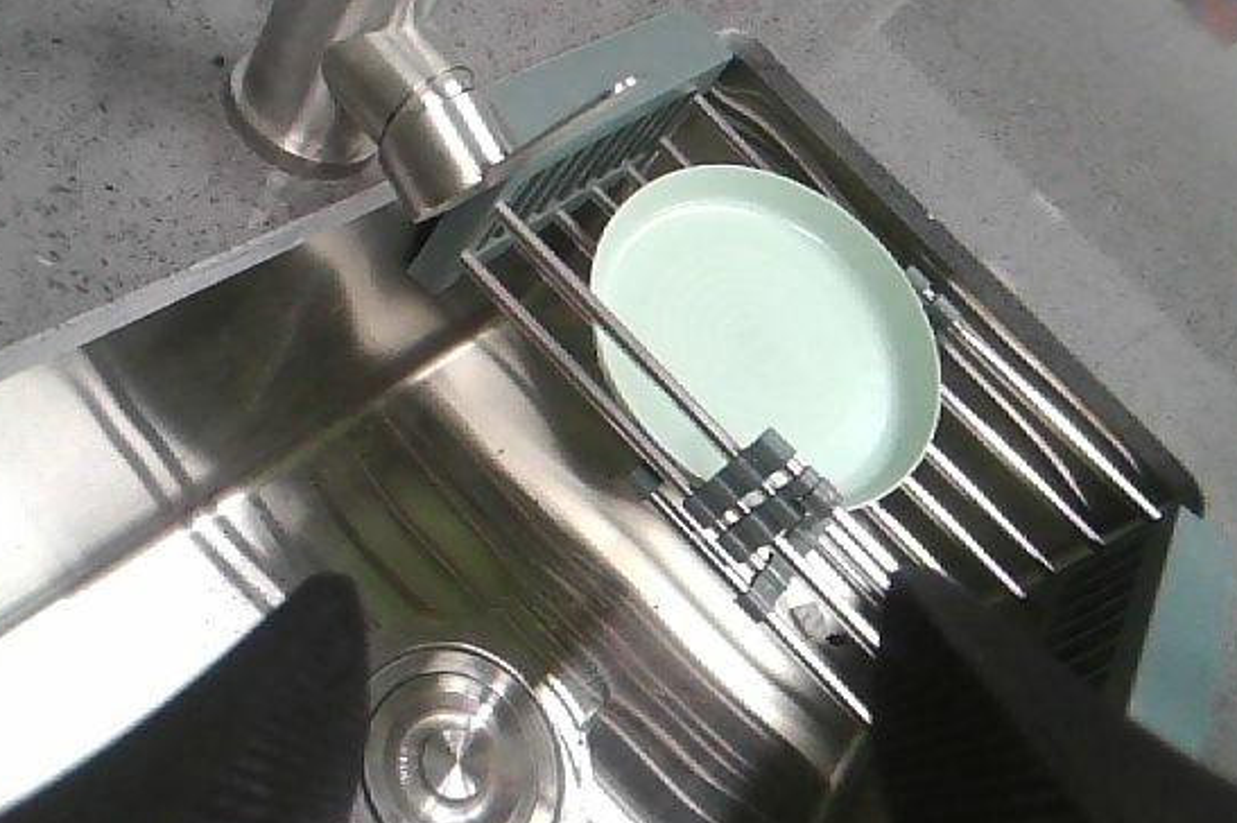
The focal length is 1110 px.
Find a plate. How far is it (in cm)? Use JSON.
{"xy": [767, 344], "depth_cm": 54.7}
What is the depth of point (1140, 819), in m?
0.072
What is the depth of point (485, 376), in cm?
54.5
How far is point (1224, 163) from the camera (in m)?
0.906
